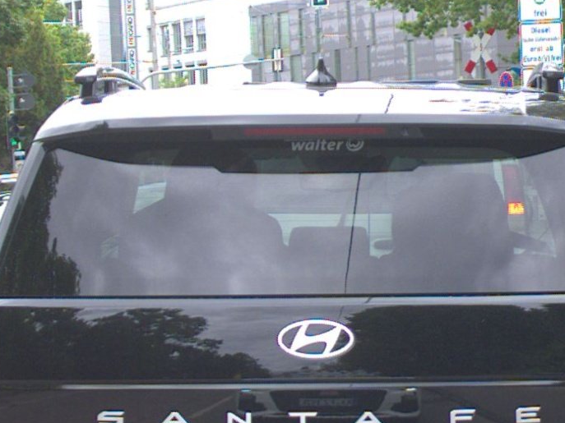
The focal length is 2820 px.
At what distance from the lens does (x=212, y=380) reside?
613cm

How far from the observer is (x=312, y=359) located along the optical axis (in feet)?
20.8

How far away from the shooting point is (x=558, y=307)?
611cm

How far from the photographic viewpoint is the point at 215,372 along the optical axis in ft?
20.2

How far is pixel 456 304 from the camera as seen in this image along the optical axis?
242 inches

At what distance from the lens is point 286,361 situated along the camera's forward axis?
595cm

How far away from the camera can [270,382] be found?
6113 mm

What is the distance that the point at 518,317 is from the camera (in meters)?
6.11

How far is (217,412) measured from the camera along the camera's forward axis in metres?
6.19
